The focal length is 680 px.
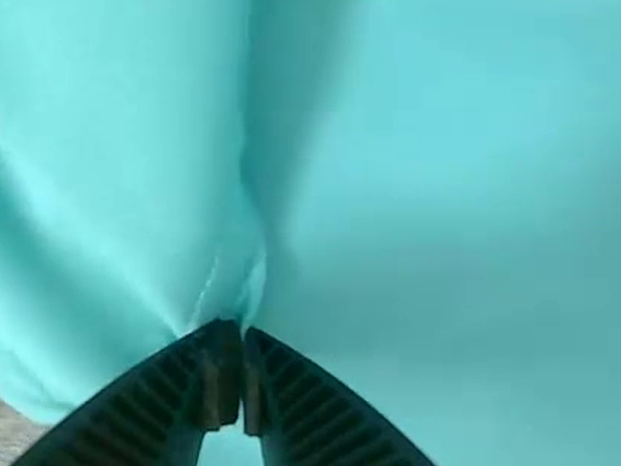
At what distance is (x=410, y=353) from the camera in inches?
5.65

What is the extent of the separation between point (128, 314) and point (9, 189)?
33 millimetres

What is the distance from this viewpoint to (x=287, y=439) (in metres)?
0.099

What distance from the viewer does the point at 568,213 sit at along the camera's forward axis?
12.9 centimetres

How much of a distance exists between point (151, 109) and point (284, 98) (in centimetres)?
2.3

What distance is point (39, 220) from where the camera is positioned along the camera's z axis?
5.03 inches

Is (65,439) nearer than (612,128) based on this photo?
Yes

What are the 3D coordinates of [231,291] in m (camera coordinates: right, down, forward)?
(-0.016, 0.012, 0.134)

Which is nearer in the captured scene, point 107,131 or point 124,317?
point 107,131

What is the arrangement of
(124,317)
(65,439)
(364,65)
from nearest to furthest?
(65,439) < (364,65) < (124,317)

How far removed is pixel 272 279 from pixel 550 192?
55 mm

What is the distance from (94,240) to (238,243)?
2.7 cm

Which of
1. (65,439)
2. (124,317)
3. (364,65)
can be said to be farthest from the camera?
(124,317)

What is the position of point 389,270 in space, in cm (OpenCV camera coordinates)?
(1.6, 0.7, 13.4)

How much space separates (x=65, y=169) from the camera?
0.121 meters

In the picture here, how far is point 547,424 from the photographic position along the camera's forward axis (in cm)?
15.1

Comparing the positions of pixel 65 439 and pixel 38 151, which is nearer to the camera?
pixel 65 439

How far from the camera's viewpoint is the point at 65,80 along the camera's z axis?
0.113 m

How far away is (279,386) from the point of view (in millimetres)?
111

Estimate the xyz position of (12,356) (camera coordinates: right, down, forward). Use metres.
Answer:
(-0.063, 0.026, 0.142)

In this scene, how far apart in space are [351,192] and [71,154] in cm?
5.1

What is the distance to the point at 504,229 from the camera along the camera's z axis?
13.1cm
